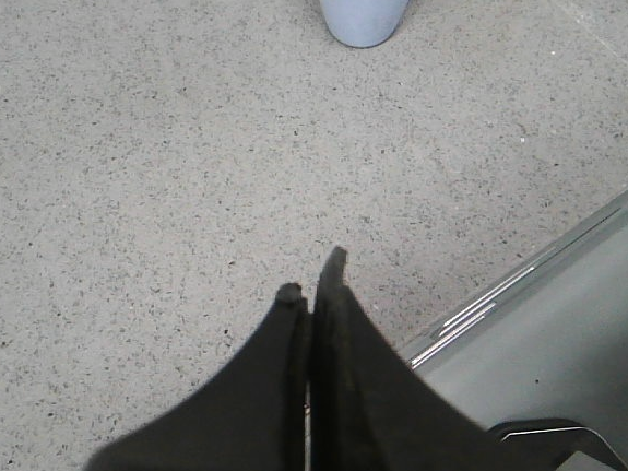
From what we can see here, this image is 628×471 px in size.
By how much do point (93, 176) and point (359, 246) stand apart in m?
0.185

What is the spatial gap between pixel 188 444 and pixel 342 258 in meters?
0.089

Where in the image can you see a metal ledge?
(560,325)

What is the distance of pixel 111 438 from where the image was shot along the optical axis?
298mm

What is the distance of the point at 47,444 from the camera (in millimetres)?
299

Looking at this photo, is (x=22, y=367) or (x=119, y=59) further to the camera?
(x=119, y=59)

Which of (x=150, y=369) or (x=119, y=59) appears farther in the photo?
(x=119, y=59)

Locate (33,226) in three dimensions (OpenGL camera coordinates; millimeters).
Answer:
(-180, 6, -350)

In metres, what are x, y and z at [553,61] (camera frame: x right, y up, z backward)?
(0.176, 0.128, -0.388)

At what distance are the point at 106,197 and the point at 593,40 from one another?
36.9 centimetres

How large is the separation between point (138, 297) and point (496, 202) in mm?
232

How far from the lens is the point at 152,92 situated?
0.389m

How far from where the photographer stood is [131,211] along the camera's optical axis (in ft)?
1.154

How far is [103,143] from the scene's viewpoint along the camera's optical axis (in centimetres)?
37.3

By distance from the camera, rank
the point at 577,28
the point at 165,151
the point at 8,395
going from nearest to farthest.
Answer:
the point at 8,395
the point at 165,151
the point at 577,28

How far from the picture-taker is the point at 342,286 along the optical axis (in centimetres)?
11.5

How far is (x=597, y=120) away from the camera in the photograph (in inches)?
14.45

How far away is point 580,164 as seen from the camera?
35.4 centimetres
